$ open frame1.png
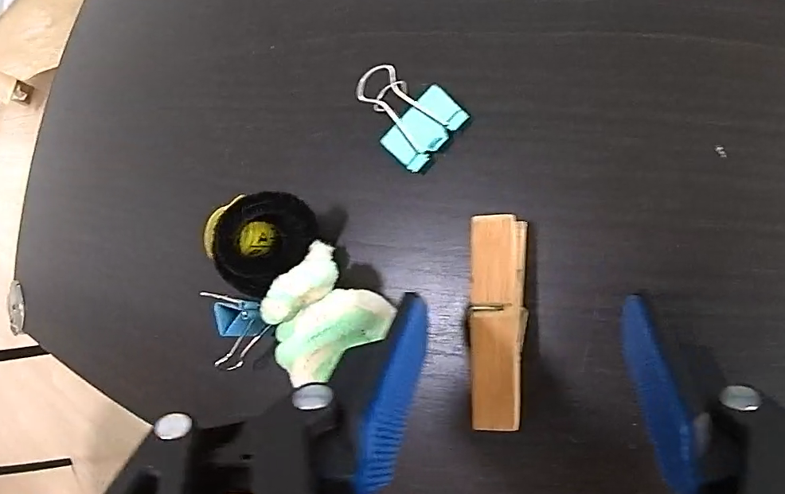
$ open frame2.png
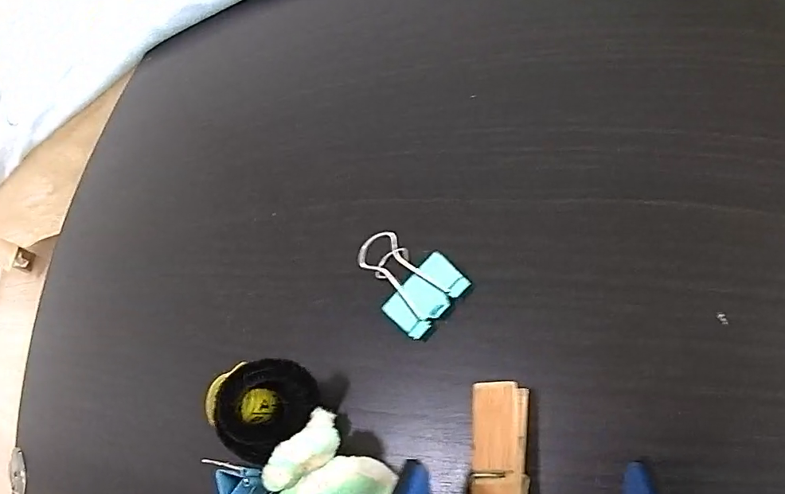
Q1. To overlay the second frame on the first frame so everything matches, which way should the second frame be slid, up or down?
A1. Up.

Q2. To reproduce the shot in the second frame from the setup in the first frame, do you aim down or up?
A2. Up.

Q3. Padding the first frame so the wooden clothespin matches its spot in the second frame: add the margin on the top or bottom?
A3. Top.

